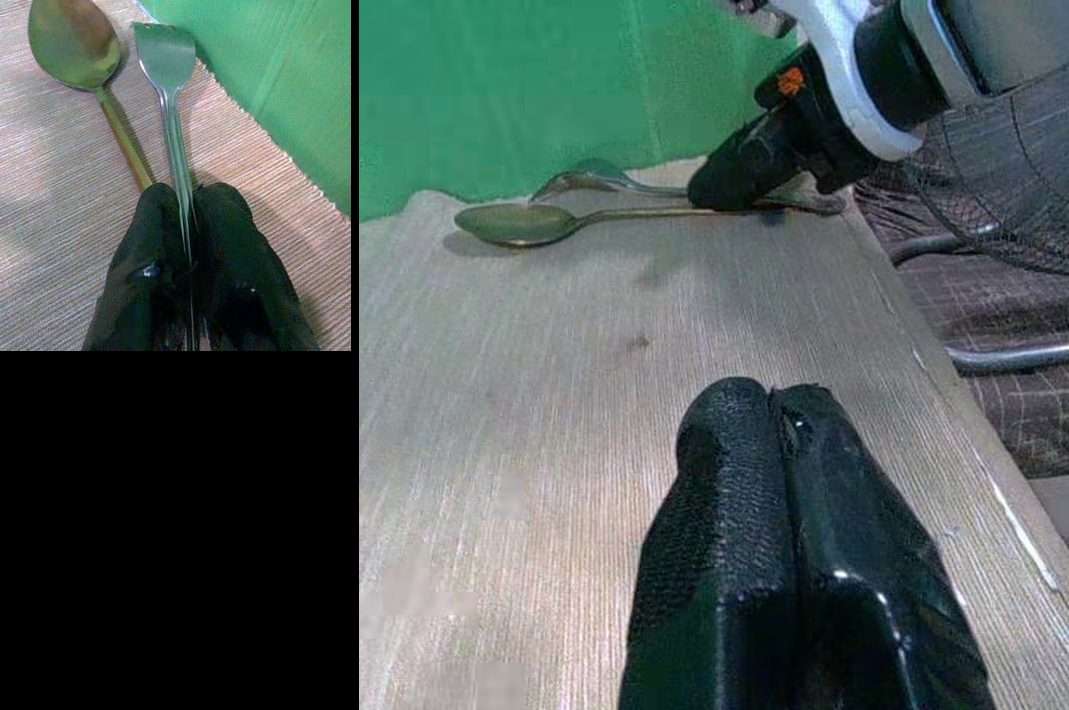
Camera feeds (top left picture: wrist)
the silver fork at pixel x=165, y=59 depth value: 13.0 cm.
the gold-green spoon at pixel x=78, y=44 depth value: 13.2 cm.
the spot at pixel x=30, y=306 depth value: 9.1 cm.
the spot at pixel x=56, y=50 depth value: 12.9 cm.
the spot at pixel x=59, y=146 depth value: 11.8 cm.
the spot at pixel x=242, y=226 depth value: 7.3 cm.
